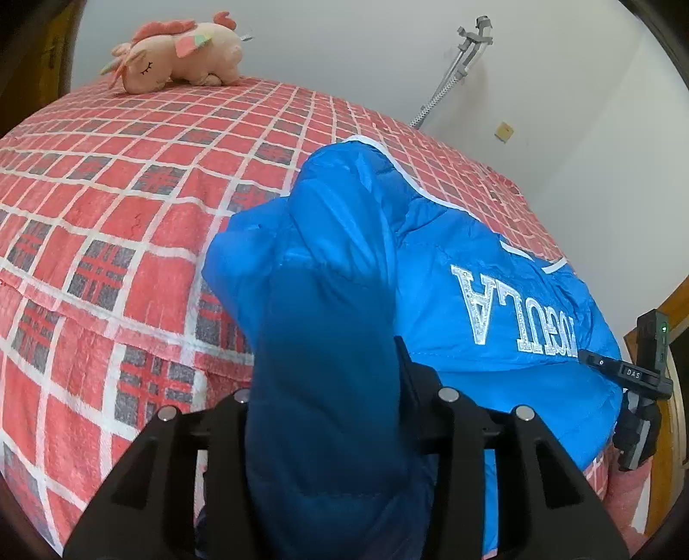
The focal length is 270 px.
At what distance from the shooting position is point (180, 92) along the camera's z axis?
1.023 feet

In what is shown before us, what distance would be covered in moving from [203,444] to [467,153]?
1410 millimetres

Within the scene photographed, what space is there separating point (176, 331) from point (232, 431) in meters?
0.07

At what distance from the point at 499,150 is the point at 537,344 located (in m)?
1.34

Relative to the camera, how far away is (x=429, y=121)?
992 mm

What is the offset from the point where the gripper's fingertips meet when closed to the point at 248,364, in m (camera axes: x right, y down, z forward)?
(-0.047, 0.004, -0.012)

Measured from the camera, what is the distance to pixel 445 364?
0.420ft

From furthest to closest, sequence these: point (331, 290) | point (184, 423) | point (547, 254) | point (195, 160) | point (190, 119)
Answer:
1. point (547, 254)
2. point (190, 119)
3. point (195, 160)
4. point (331, 290)
5. point (184, 423)

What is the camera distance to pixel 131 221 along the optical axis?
5.25 inches

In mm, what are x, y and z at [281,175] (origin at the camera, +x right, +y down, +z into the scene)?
(-60, -102, 231)

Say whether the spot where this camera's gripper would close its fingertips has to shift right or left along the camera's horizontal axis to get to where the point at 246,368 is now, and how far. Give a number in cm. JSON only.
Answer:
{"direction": "left", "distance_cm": 4.7}

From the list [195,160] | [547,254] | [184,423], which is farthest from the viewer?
[547,254]

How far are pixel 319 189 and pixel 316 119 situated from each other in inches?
14.12

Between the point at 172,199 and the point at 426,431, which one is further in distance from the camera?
the point at 172,199

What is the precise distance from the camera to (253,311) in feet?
0.36

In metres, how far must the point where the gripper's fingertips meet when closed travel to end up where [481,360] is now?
0.08

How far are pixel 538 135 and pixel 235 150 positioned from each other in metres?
1.49

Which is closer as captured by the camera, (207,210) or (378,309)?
(378,309)

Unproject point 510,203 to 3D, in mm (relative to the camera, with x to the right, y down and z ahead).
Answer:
(451, -218, 597)

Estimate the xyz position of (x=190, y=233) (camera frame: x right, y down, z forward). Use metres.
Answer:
(-0.100, -0.032, 0.148)

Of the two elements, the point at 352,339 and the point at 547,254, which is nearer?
the point at 352,339

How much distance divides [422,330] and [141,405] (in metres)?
0.14

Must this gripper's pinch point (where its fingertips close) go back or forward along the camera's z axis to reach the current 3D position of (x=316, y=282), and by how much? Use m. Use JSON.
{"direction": "back", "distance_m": 0.029}

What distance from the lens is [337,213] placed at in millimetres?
120

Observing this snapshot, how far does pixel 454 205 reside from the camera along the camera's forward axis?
369 millimetres

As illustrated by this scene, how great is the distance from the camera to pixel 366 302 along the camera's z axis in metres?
0.10

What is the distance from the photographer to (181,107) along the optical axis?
0.27m
